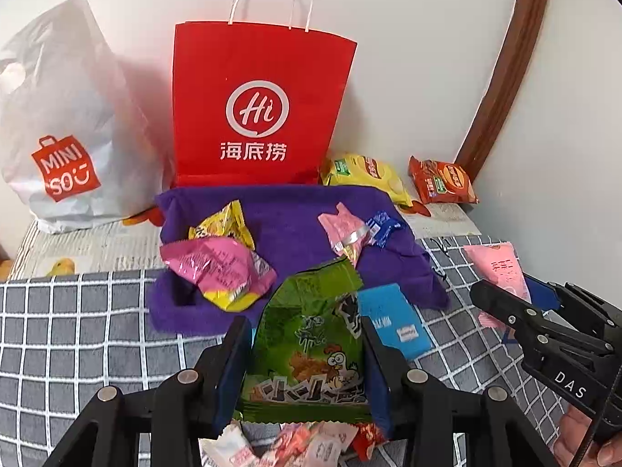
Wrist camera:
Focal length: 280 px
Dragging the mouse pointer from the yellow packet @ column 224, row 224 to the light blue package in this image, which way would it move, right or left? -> right
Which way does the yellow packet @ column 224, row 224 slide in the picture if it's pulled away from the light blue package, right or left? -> left
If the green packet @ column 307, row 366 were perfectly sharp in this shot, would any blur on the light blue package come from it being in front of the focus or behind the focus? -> behind the focus
